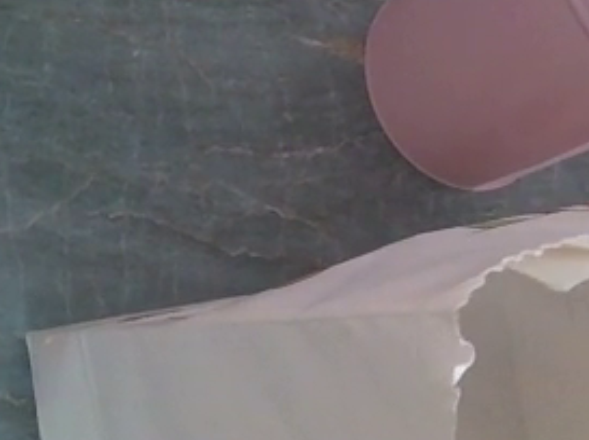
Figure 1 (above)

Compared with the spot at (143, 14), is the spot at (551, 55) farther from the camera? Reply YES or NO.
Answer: NO
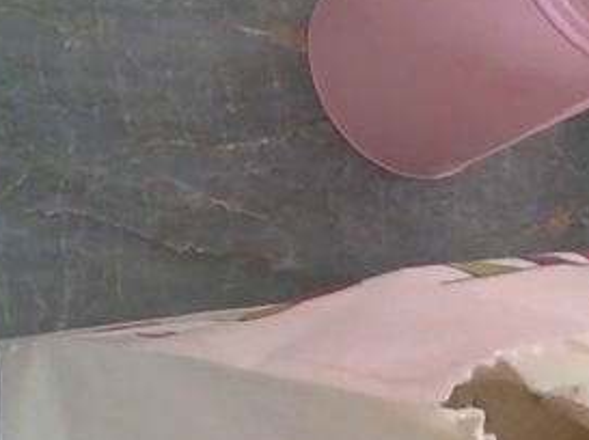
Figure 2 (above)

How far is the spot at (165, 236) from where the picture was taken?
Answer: 34.8 cm
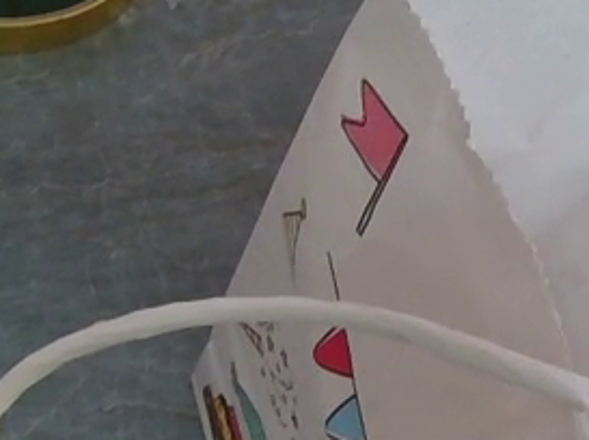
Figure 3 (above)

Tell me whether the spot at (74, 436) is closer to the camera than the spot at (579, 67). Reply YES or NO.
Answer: NO
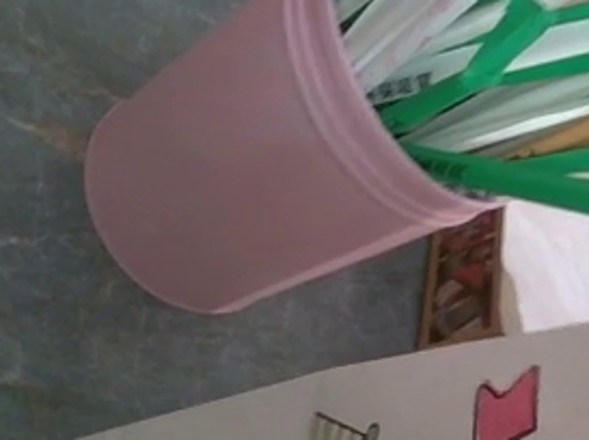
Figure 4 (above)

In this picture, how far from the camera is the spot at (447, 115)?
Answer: 29.9 cm
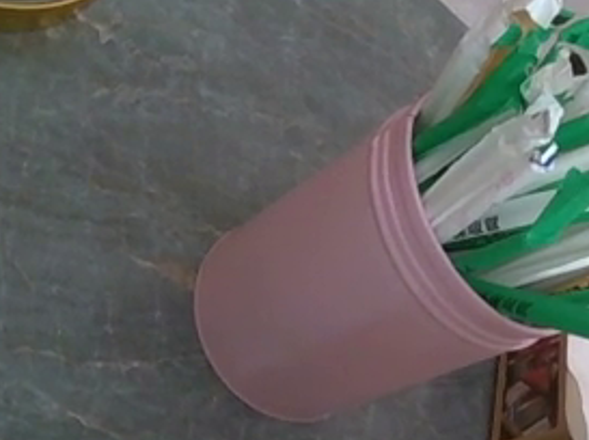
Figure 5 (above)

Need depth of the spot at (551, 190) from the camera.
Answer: 30.9 cm
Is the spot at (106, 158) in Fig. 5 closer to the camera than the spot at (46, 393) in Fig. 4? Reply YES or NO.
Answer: NO
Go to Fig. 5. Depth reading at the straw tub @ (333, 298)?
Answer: 33.5 cm
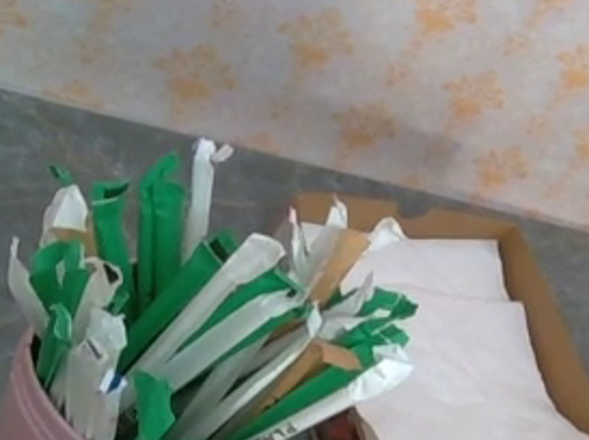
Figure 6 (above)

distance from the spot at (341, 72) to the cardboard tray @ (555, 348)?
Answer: 26.9 cm
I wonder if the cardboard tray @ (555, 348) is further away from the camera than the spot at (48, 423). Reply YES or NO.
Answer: YES
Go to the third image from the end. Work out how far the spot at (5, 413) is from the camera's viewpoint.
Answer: 32.4 cm
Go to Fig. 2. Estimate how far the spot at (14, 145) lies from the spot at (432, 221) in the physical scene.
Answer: 18.1 cm
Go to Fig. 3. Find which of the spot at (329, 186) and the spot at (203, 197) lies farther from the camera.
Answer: The spot at (203, 197)
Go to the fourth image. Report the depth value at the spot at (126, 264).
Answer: 37.0 cm
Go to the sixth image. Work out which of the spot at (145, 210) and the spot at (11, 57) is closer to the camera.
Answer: The spot at (145, 210)
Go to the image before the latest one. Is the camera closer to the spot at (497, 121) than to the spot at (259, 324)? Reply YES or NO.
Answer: YES
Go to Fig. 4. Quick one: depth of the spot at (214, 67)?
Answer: 31.0 cm
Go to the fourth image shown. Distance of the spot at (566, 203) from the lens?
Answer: 22.2 cm
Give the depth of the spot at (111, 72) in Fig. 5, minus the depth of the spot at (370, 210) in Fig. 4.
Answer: 15.1 cm
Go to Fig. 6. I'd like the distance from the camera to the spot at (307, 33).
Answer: 64.2 cm
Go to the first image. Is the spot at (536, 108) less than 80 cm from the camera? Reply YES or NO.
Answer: YES
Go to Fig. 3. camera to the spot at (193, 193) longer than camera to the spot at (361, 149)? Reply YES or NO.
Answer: YES
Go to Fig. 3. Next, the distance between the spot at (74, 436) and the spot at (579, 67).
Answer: 27.4 cm
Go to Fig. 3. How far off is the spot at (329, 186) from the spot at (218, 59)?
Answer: 28.6 cm
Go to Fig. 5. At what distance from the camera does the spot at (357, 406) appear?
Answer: 44.4 cm
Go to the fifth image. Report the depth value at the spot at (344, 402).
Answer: 39.1 cm
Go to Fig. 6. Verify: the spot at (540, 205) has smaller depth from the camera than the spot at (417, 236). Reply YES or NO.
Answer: NO
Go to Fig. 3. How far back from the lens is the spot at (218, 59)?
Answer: 43.4 cm
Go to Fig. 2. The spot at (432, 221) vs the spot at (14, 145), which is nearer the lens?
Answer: The spot at (14, 145)
